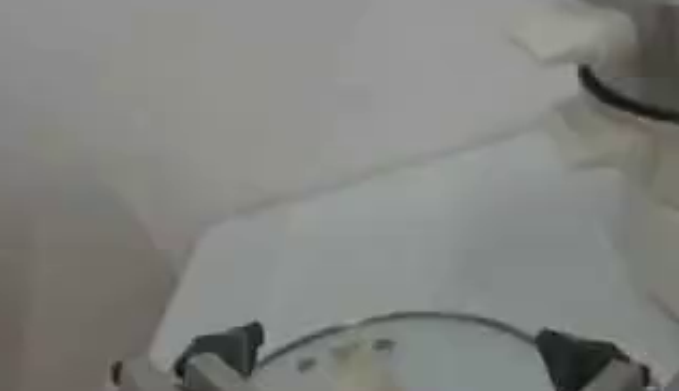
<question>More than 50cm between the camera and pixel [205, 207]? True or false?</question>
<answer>True</answer>
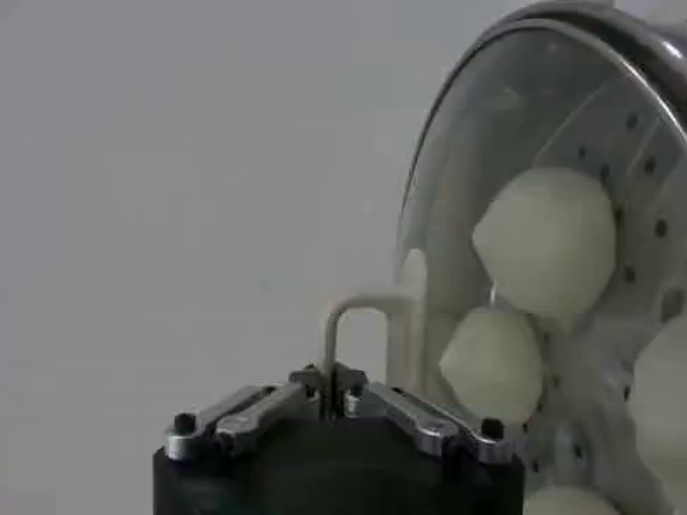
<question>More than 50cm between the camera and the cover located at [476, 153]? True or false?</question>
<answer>False</answer>
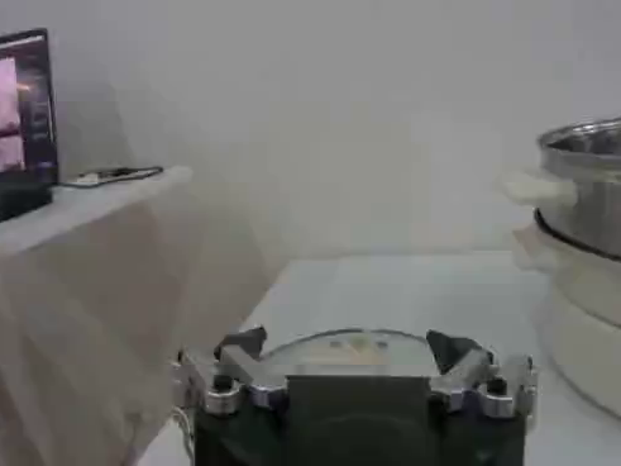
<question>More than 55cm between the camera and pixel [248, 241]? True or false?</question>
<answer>True</answer>
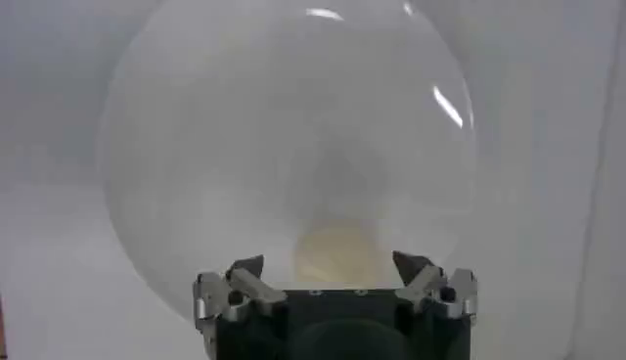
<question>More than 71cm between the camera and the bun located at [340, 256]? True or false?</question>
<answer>False</answer>
